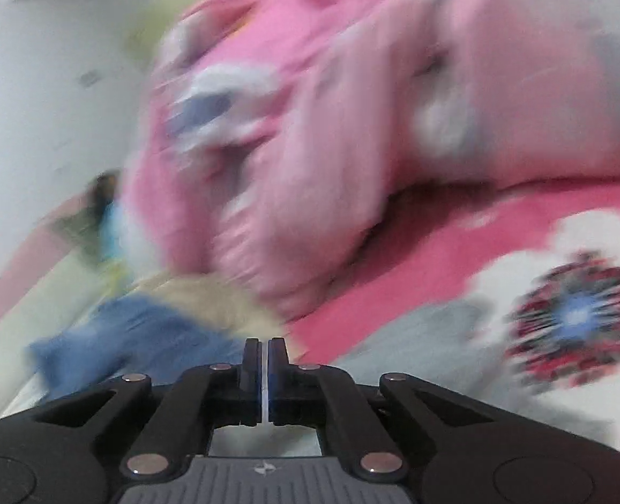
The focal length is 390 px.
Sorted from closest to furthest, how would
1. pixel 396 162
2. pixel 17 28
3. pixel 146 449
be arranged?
pixel 146 449 < pixel 396 162 < pixel 17 28

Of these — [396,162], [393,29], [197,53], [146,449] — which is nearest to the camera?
[146,449]

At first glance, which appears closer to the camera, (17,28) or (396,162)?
(396,162)

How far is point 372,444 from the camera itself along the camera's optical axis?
0.06 m

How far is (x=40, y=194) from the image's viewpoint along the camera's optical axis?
4.303ft

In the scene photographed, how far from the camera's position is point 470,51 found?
0.35 meters

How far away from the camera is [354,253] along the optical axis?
0.62 metres

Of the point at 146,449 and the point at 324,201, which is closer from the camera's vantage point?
the point at 146,449

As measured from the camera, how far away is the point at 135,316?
58.5cm

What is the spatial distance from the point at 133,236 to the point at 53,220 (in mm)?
807

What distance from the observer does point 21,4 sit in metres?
1.52

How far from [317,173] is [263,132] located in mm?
193

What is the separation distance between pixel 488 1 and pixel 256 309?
553 mm

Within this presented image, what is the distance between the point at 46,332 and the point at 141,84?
1528 millimetres

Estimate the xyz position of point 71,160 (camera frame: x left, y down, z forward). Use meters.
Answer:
(1.016, -0.402, 1.475)

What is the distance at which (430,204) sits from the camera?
0.55m

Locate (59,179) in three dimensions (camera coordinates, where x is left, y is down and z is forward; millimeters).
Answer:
(1021, -305, 1401)

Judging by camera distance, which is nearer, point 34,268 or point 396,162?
point 396,162

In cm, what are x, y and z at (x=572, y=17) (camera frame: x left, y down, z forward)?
(-24.2, -20.6, 25.6)

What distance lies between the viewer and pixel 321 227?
51.5 cm

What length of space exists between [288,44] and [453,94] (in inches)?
12.55

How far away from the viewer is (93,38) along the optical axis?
1.83 m

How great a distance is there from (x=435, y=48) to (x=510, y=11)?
0.11m
